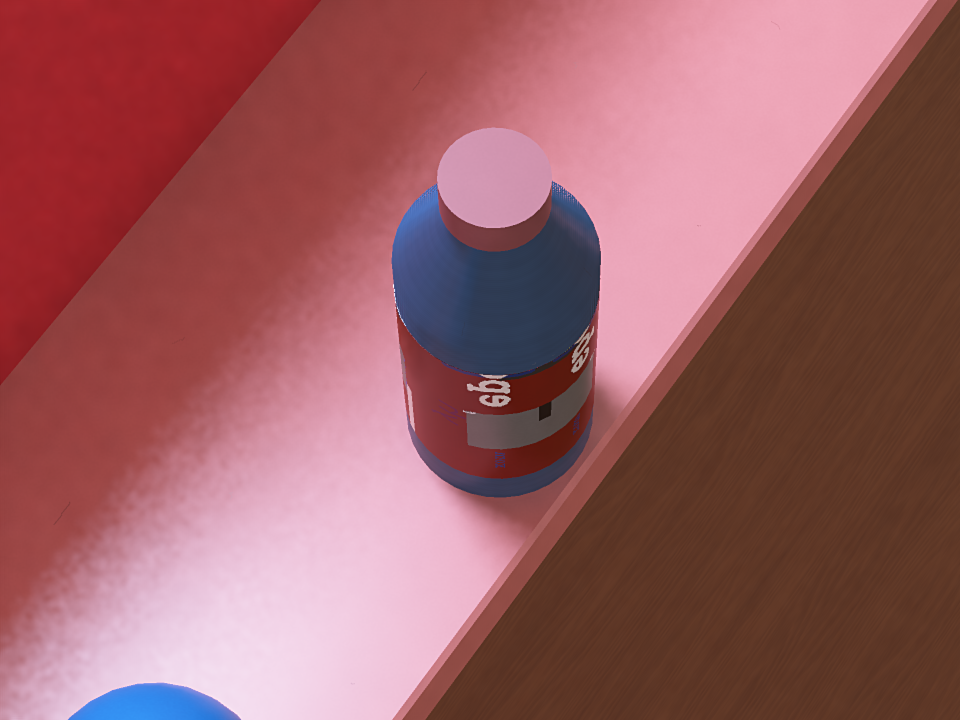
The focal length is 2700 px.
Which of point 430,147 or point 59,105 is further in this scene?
point 430,147

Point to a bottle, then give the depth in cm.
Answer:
(497,318), 72.5 cm

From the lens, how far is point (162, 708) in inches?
28.90

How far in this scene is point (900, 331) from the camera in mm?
1741

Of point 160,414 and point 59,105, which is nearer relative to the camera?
point 59,105

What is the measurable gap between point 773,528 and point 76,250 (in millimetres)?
909

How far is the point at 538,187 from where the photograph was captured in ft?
2.30

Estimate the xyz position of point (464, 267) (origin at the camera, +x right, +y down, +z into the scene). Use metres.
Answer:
(-0.004, -0.025, 0.718)

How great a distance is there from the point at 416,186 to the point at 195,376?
9.6 centimetres

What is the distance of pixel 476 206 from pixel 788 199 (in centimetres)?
19.8

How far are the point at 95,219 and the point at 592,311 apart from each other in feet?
0.58

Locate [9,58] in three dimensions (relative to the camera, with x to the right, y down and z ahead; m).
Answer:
(-0.128, -0.082, 0.735)

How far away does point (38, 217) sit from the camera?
803 mm

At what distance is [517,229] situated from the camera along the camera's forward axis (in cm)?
70.0

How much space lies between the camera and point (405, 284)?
73.6 cm

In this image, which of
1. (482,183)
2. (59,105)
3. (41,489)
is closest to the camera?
(482,183)

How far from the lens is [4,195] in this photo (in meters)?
0.78

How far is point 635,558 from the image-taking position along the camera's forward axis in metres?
1.68
